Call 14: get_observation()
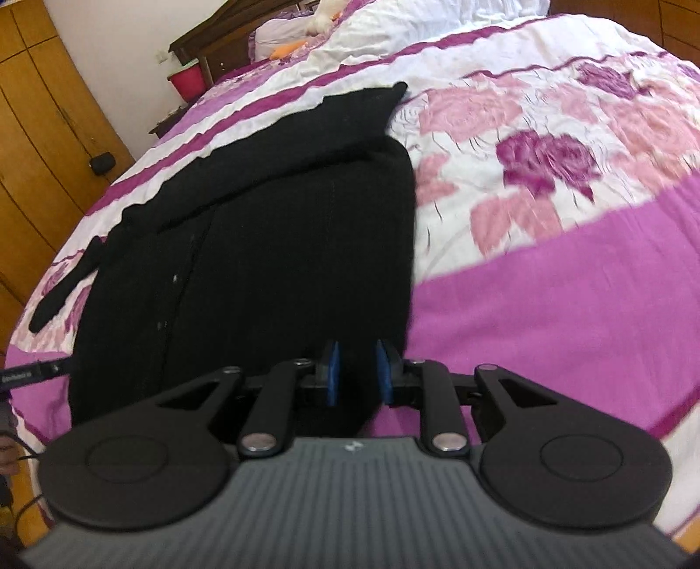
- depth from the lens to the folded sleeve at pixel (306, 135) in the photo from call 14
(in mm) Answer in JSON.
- {"value_mm": 385}
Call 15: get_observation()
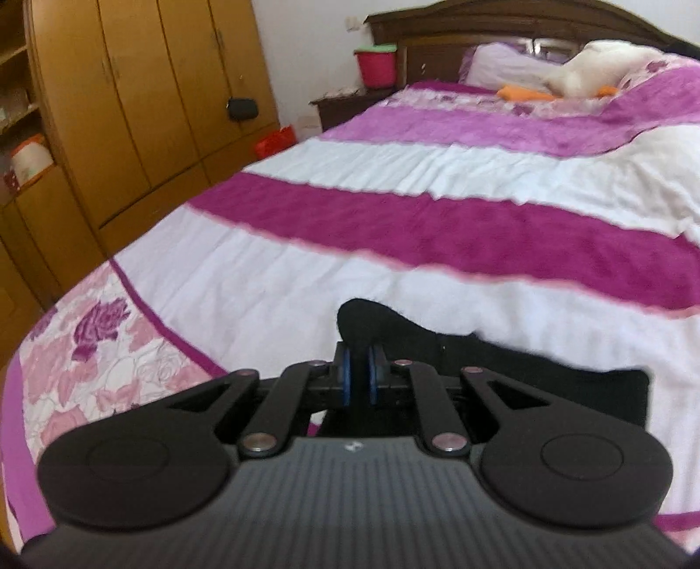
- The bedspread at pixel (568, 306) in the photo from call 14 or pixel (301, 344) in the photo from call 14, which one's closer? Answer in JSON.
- {"value": "bedspread at pixel (568, 306) in the photo from call 14"}
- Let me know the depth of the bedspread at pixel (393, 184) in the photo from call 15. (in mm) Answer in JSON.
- {"value_mm": 569}
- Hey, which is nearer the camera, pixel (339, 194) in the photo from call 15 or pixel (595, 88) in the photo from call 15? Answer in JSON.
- {"value": "pixel (339, 194) in the photo from call 15"}
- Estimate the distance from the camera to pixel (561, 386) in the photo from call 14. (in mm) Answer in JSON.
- {"value_mm": 123}
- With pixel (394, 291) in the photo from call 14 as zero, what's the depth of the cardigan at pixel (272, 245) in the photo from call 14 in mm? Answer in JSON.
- {"value_mm": 67}
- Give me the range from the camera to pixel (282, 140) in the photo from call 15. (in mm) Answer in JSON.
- {"value_mm": 2306}
